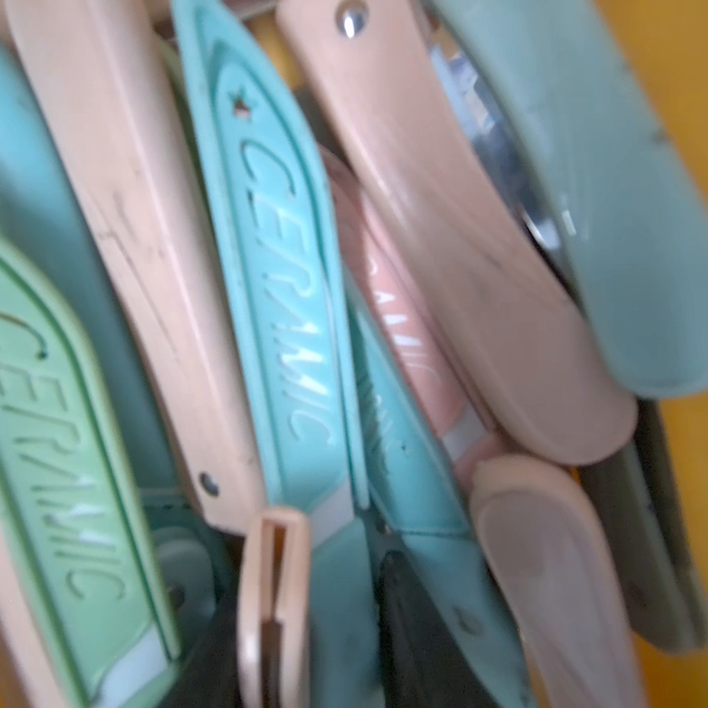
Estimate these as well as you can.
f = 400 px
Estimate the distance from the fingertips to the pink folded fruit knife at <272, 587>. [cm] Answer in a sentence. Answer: The pink folded fruit knife at <272, 587> is located 3.4 centimetres from the end effector's fingertips.
